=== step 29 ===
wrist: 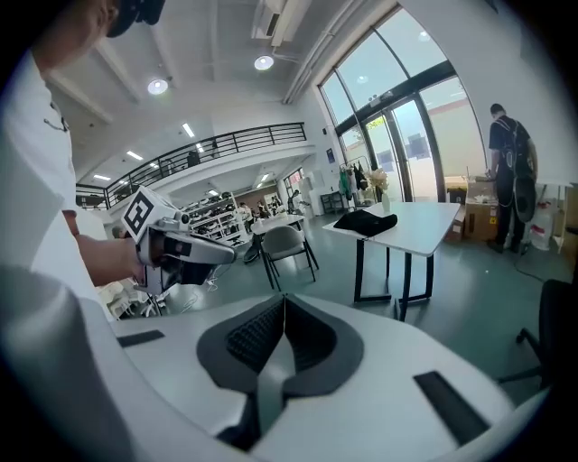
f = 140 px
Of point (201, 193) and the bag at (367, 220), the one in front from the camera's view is the bag at (367, 220).
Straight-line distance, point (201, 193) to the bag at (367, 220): 597 cm.
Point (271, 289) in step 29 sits 166 cm from the camera.
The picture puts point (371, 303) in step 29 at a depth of 99 cm.
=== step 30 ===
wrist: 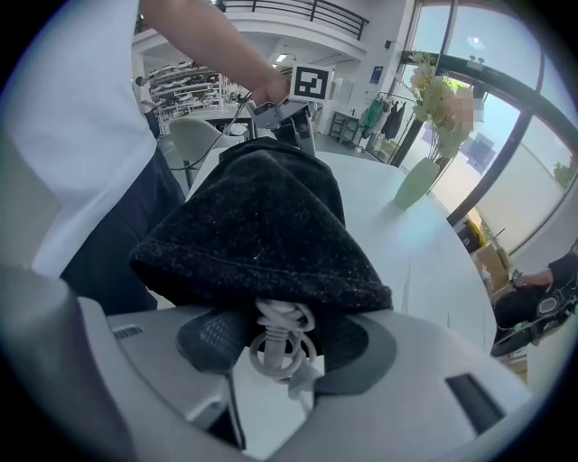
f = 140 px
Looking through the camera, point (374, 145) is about 273 cm away.
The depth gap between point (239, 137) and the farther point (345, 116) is 202 cm.
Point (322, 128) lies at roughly 343 cm from the camera.
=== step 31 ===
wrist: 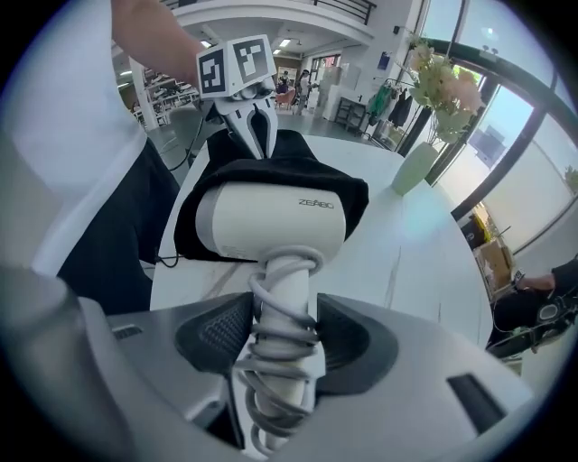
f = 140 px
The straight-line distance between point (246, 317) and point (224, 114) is 23 cm.
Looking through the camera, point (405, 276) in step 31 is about 15 cm away.
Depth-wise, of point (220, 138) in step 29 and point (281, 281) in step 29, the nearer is point (281, 281) in step 29.
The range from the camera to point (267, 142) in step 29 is 426 cm.
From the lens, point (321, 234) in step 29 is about 312 cm away.
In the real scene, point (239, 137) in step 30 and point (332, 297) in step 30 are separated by 92 cm, point to point.
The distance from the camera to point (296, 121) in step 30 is 22 cm.
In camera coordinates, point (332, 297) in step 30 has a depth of 6 cm.
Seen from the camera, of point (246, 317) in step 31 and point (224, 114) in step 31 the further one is point (224, 114) in step 31.
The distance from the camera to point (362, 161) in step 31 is 32 cm.
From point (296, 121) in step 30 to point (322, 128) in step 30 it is 429 cm.
